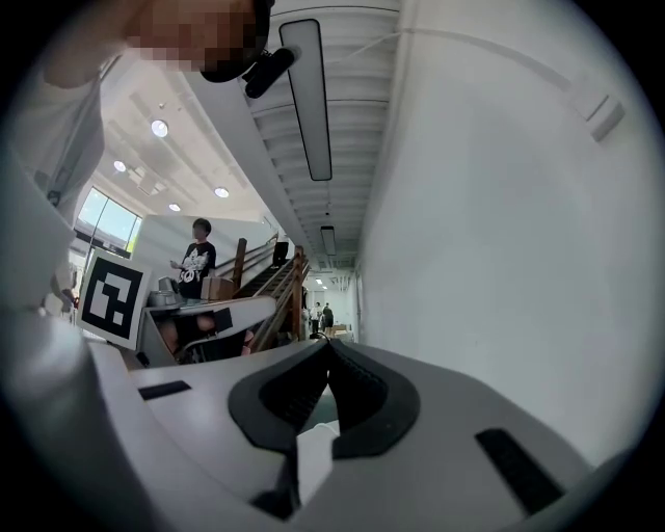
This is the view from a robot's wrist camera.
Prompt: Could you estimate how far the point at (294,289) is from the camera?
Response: 2804 mm.

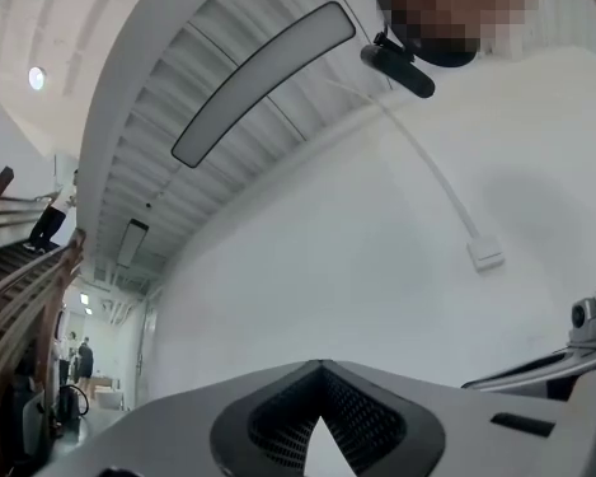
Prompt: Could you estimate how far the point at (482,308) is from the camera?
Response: 355 mm.

